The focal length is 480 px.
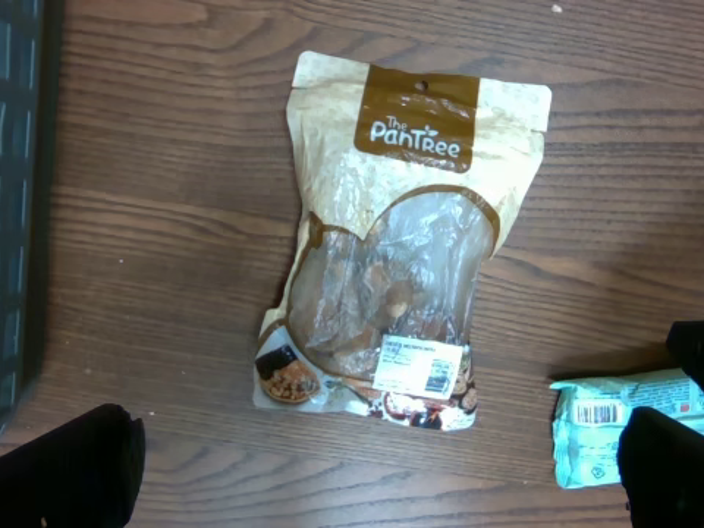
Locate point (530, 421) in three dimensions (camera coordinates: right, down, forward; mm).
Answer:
(126, 111, 330)

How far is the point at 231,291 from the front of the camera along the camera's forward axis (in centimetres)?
31.9

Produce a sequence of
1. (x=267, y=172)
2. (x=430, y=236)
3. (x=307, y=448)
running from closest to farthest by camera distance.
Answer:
(x=430, y=236) → (x=267, y=172) → (x=307, y=448)

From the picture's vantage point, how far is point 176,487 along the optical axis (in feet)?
1.10

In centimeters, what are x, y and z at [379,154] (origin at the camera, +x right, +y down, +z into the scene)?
(1.6, -6.3, 27.6)

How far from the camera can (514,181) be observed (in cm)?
28.6

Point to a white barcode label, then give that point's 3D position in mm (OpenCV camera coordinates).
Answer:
(421, 368), at (42, 64, 288)

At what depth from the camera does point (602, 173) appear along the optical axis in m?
0.31

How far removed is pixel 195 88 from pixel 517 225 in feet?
0.74

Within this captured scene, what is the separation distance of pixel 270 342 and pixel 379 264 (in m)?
0.09

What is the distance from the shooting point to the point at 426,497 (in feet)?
1.11

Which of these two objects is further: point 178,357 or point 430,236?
point 178,357

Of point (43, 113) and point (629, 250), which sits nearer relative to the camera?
point (43, 113)

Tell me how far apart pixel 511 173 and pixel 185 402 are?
26.1cm

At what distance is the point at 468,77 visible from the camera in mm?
298

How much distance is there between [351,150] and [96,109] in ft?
0.55

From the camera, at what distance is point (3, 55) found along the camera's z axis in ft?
0.76

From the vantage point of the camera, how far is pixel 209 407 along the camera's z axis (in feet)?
1.08
